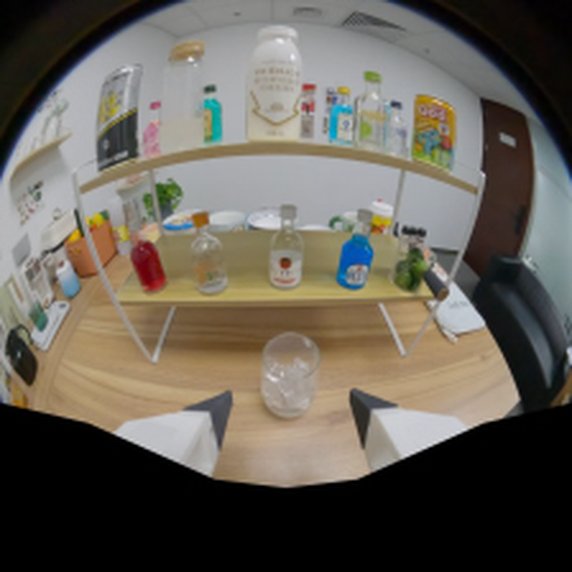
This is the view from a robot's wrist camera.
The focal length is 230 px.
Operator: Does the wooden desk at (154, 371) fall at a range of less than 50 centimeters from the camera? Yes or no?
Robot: yes
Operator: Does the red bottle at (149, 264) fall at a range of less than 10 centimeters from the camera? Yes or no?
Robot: no
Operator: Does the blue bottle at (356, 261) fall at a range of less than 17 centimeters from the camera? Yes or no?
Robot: no
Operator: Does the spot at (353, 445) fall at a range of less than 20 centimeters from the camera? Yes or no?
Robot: no
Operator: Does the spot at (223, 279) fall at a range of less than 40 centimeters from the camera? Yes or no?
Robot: yes
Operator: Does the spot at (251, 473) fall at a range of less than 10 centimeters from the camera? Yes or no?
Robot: no
